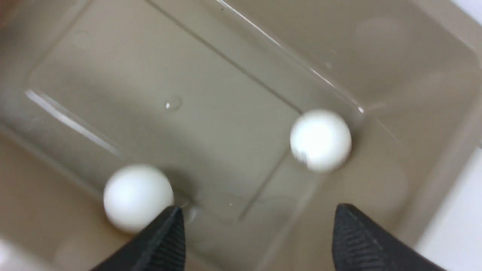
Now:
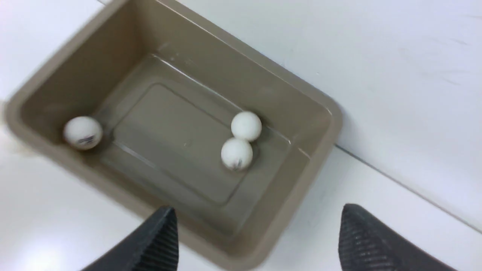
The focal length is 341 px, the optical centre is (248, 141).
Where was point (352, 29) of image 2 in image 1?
out of view
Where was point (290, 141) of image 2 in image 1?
[361, 108]
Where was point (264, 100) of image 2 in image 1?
[330, 27]
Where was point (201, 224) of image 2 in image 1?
[195, 255]
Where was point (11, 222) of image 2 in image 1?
out of view
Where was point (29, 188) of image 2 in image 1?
out of view
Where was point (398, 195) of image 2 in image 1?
out of view
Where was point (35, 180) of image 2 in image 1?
out of view
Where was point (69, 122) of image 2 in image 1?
out of view
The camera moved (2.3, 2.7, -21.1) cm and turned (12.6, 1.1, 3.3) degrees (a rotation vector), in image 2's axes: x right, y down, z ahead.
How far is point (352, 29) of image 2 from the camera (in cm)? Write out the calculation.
Match in image 1: out of view, so can't triangulate
Depth by eye ≈ 30.6 cm
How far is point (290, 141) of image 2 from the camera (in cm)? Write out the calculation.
Match in image 1: (361, 108)
Lens distortion: small
Corrected for the turn = (361, 108) rotated by (-12.6, -1.1, -3.3) degrees = (354, 177)
Disparity in x = 354 − 290 = 64 px
Pixels from centre = 354 − 248 = 106 px
Depth = (focal length × move right − pixels from centre × move ahead) / disparity = (341 × 2.3 − 106 × (-21.1)) / 64 = (784.3 − (-2236.6)) / 64 = 3020.9 / 64 = 47.2 cm
